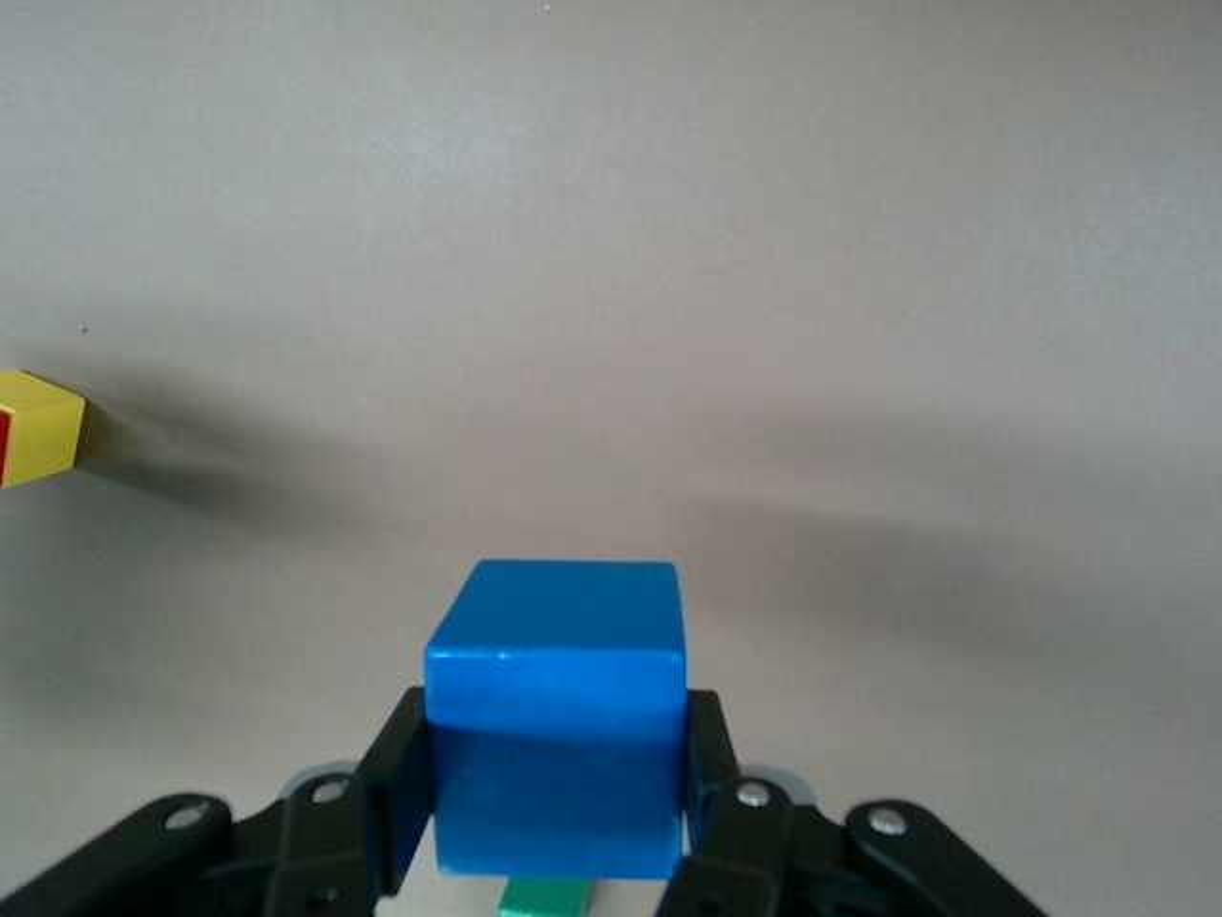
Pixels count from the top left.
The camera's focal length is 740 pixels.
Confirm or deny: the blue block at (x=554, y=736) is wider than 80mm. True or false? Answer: False
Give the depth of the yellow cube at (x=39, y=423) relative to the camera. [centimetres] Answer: In this image, the depth of the yellow cube at (x=39, y=423) is roughly 42.7cm.
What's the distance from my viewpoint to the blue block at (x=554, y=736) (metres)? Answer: Relative to the camera, the blue block at (x=554, y=736) sits at a depth of 0.133m.
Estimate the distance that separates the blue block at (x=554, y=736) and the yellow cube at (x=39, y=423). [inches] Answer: The segment joining the blue block at (x=554, y=736) and the yellow cube at (x=39, y=423) has a length of 17.5in.
